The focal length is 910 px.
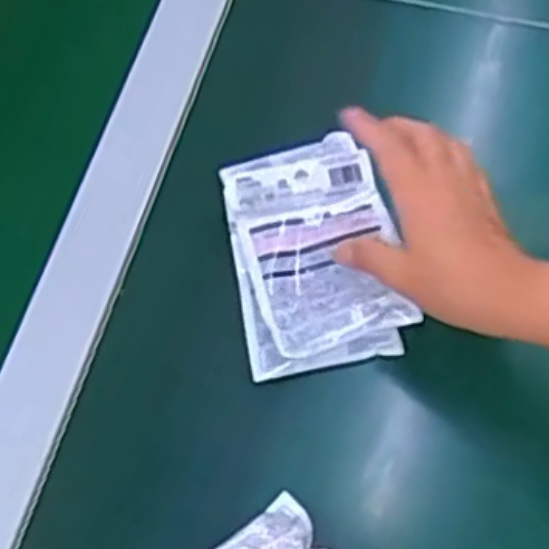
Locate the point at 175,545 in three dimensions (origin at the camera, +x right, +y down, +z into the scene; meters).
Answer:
(-0.071, 0.195, 0.654)

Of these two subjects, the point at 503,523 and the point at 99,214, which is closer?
the point at 503,523

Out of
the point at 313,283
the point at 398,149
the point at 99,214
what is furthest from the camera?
the point at 99,214

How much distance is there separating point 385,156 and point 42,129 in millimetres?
1181

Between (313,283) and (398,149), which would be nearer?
(398,149)

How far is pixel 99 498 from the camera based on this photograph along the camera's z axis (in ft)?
2.149

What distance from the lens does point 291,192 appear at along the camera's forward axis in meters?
0.621

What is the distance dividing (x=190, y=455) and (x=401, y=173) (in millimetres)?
278

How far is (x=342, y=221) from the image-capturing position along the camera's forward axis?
615 mm

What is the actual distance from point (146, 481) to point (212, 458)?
1.99 inches

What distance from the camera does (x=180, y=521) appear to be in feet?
2.161

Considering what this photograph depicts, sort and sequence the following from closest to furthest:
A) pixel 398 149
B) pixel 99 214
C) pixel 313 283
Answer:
pixel 398 149 < pixel 313 283 < pixel 99 214

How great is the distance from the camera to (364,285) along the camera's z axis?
582 millimetres

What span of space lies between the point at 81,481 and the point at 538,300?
14.24 inches

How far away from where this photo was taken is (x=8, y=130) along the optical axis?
1611 mm

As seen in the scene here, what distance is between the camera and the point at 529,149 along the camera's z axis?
0.775 m

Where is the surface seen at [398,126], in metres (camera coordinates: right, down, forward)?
(0.075, -0.089, 0.551)

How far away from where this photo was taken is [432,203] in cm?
50.9

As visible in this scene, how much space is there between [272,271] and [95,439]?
19.0 centimetres

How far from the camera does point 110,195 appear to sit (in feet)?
2.932

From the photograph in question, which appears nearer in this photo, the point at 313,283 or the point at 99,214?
the point at 313,283

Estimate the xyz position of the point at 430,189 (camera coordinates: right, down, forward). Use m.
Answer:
(0.089, -0.048, 0.516)

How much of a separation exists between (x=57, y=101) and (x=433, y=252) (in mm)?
1228
